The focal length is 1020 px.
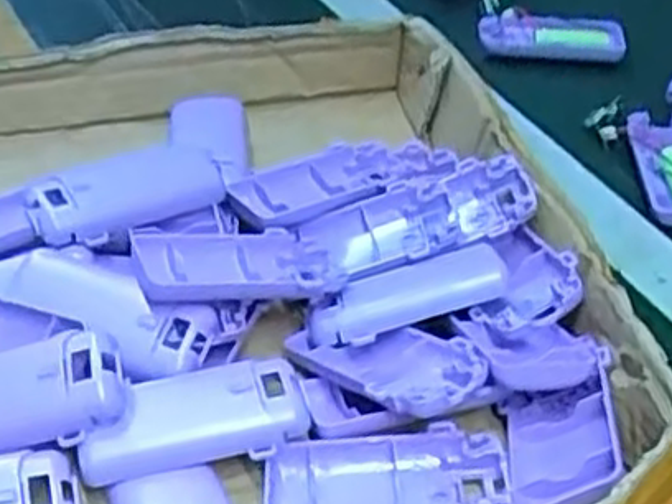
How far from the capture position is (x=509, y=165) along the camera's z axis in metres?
0.512

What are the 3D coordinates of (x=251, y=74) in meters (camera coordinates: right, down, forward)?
(-0.051, -0.106, 0.619)

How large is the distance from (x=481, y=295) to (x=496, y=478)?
89 millimetres

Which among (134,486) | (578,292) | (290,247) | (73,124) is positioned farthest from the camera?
(73,124)

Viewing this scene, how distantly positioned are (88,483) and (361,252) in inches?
6.94

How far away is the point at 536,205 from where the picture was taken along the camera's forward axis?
49.3cm

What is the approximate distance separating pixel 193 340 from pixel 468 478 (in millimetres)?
132

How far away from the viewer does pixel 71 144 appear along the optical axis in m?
0.594

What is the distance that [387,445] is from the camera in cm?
41.0

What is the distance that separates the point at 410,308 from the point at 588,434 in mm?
97

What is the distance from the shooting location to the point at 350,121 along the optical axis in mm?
647

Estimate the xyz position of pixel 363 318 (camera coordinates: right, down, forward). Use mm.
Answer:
(12, 30, 456)

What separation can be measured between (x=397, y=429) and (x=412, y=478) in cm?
2.2

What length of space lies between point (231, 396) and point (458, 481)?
98 millimetres

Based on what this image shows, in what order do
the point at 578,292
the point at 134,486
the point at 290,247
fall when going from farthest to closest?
the point at 290,247 > the point at 578,292 > the point at 134,486

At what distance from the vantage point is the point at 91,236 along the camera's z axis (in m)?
0.480

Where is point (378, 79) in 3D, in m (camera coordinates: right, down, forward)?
(0.026, -0.106, 0.638)

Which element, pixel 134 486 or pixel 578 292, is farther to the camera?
pixel 578 292

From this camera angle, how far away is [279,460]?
15.86 inches

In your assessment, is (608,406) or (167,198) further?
(167,198)

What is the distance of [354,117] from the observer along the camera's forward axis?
647 millimetres

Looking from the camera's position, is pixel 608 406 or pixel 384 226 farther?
pixel 384 226

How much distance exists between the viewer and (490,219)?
0.505 metres
